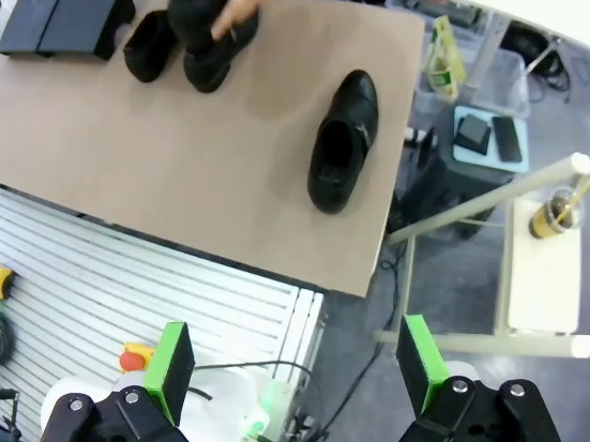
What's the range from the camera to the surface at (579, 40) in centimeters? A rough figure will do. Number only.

68

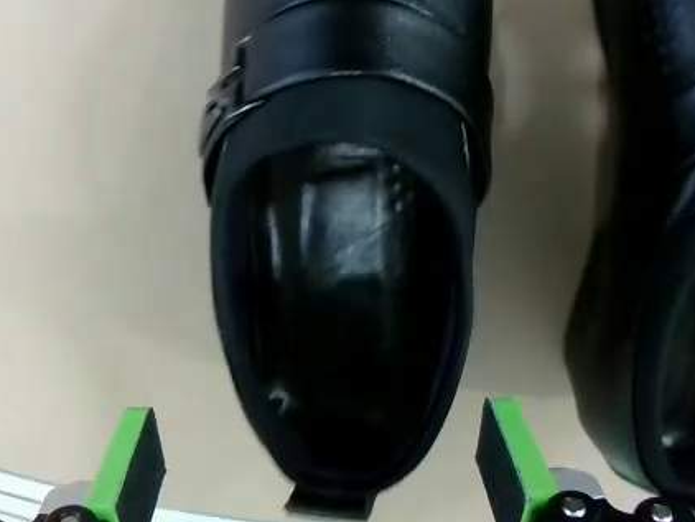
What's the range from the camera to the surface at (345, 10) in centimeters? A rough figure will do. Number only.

13

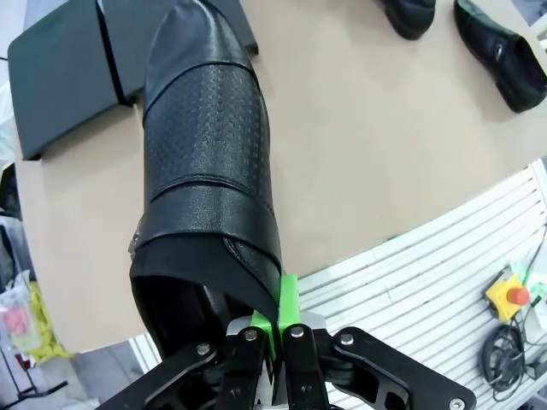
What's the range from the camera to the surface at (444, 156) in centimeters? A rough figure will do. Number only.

45

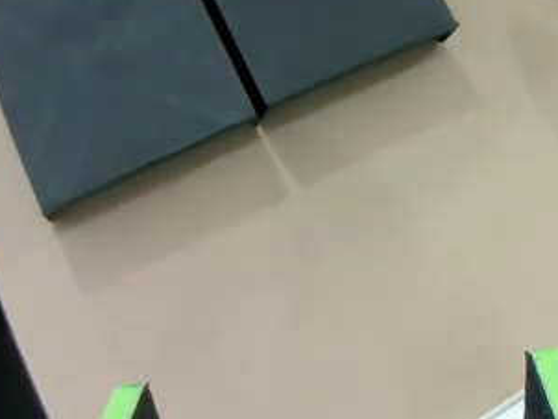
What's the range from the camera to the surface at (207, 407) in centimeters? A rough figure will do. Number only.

58

